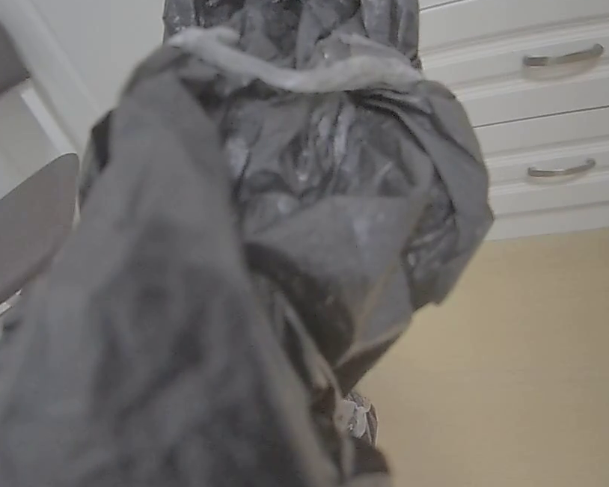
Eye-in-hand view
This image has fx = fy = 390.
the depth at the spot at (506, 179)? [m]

0.592

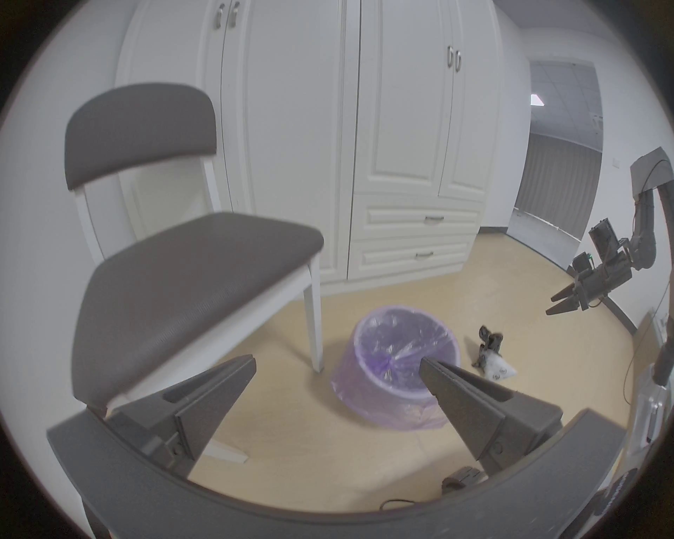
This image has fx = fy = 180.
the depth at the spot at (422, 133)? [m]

0.531

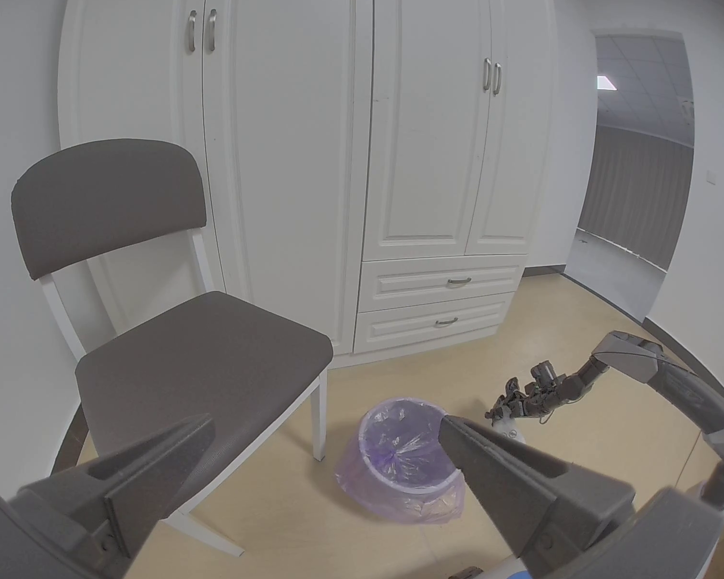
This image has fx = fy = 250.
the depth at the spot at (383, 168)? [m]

0.637

